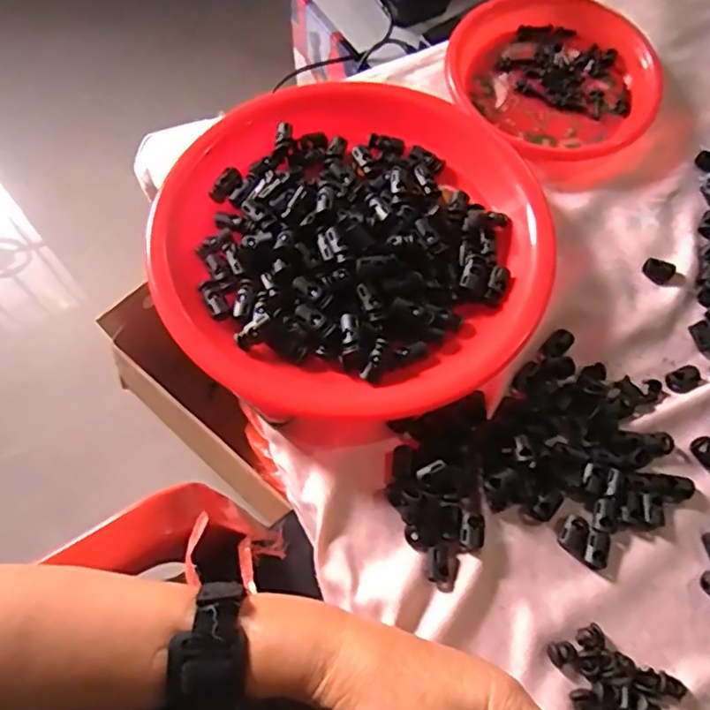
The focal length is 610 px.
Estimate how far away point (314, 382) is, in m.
0.387
